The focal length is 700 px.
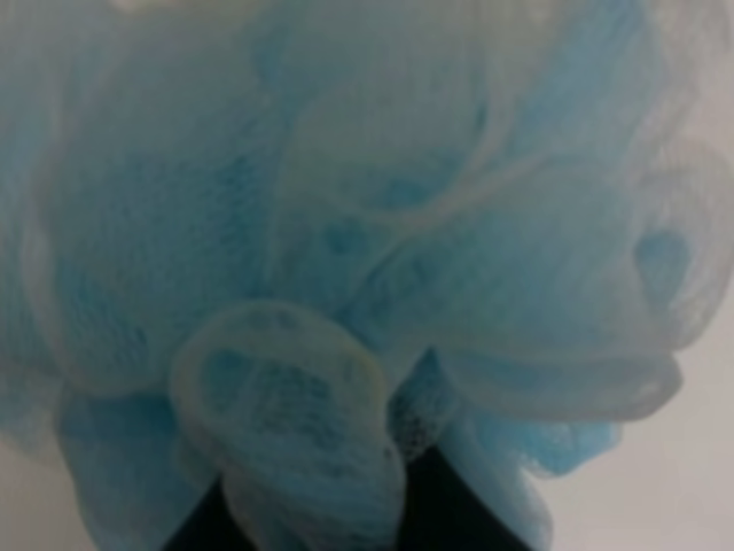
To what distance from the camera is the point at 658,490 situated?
0.267m

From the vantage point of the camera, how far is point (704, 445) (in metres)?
0.265

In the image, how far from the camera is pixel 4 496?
11.41 inches

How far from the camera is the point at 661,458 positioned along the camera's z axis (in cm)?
26.7

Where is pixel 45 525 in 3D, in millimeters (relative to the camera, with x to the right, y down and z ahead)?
(-134, 96, 289)

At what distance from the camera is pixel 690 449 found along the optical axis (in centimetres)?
26.6

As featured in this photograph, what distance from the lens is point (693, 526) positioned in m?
0.265

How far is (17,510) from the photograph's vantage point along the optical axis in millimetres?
290

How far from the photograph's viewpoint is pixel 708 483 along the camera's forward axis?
26.5 cm

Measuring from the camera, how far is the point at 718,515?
0.265 m

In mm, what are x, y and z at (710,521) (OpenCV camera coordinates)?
(125, 86, 265)
